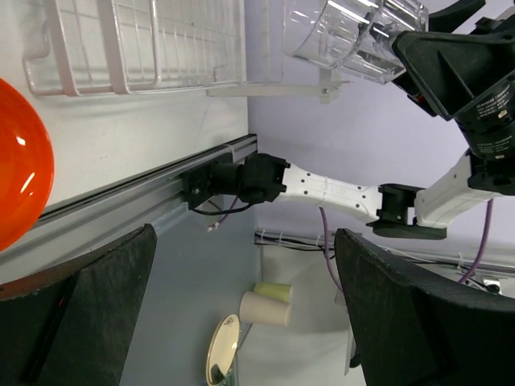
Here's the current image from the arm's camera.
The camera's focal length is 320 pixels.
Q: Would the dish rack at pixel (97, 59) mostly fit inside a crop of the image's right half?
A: no
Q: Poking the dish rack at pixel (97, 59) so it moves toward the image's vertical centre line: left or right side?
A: left
